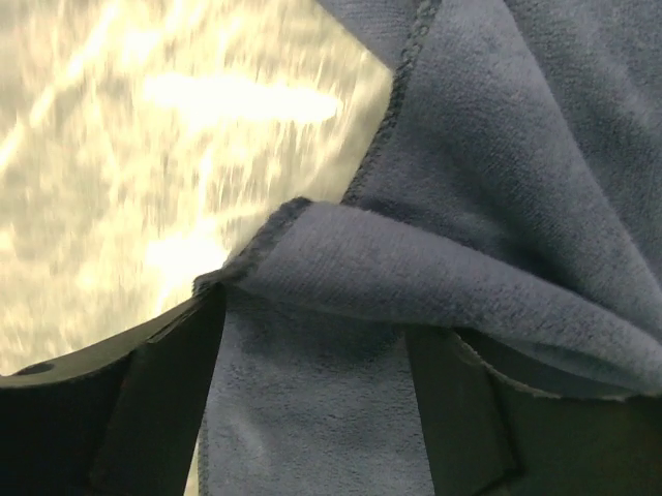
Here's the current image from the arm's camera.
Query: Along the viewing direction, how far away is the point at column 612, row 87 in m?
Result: 0.122 metres
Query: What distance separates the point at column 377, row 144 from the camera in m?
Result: 0.138 metres
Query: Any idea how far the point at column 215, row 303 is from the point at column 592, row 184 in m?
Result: 0.128 metres
